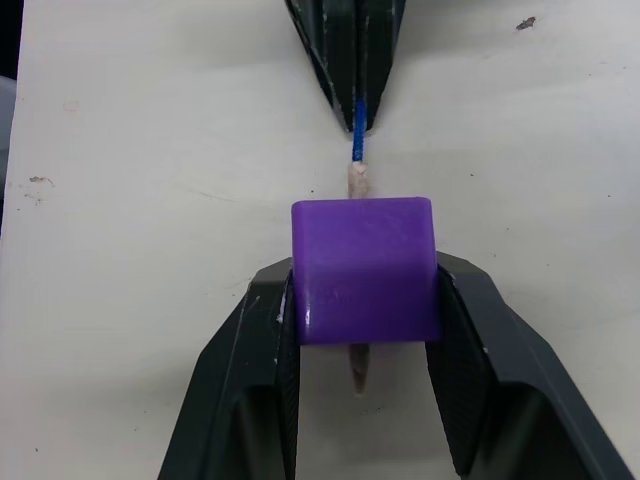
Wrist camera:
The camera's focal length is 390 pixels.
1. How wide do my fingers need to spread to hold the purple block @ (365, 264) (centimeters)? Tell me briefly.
Something like 2.8 centimetres.
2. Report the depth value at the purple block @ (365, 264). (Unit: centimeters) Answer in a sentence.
It's 7.8 centimetres away.
